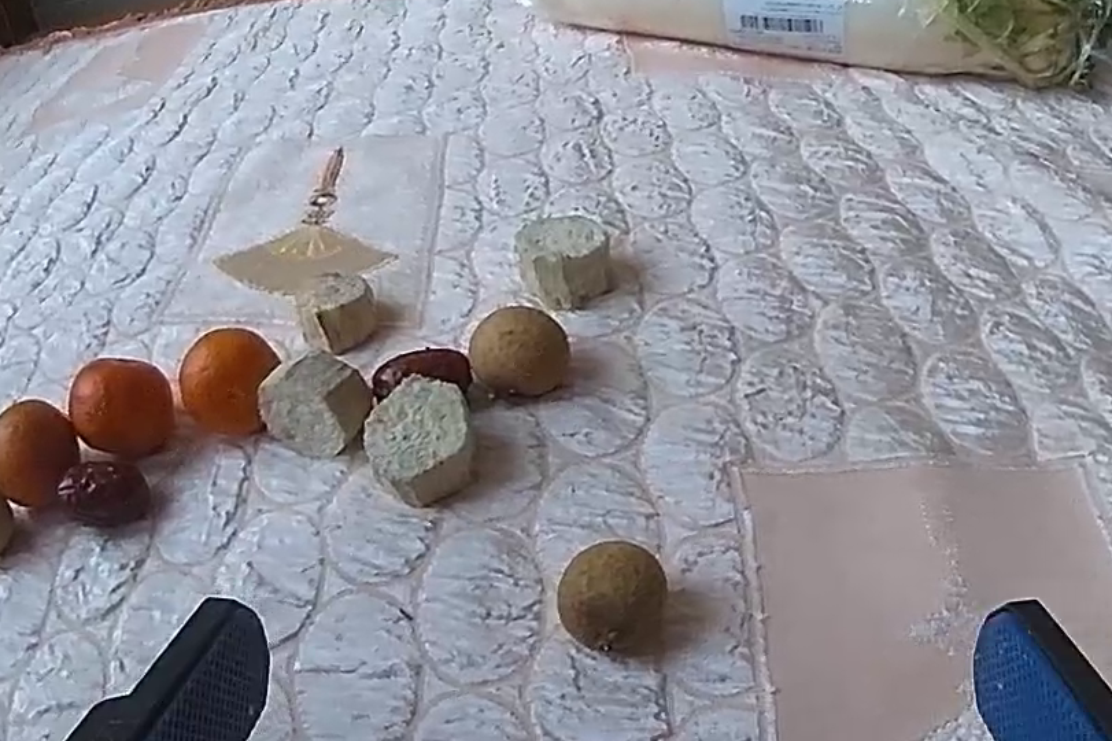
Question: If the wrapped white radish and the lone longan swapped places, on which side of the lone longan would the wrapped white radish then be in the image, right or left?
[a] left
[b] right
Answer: [a] left

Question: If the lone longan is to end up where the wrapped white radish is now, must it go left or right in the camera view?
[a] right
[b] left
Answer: [a] right

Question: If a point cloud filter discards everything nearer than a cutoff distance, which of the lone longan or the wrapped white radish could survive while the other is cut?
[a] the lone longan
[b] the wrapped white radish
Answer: [b] the wrapped white radish

